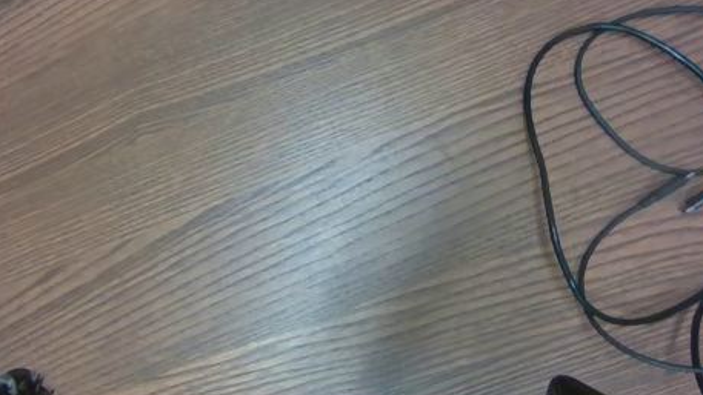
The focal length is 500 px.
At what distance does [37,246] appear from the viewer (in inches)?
16.60

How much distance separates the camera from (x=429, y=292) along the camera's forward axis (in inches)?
15.94

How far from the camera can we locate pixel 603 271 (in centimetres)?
40.1

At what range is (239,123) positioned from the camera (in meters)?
0.423

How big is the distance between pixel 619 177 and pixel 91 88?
44.9cm

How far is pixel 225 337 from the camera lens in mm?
408

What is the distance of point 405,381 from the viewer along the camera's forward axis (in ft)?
1.311

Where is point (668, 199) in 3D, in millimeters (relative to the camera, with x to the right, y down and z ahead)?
(240, 2, 404)

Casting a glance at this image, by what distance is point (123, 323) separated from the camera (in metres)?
0.412

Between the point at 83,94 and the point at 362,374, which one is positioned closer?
the point at 362,374

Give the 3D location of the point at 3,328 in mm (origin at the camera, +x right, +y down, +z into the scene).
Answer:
(-315, 118, 416)

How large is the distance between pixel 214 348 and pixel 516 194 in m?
0.277

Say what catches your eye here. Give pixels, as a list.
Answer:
- cables (666, 189)

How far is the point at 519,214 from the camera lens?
1.337ft

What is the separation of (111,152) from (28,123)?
0.088 meters

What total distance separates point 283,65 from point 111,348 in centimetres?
28.7

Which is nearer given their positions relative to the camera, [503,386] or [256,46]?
[503,386]
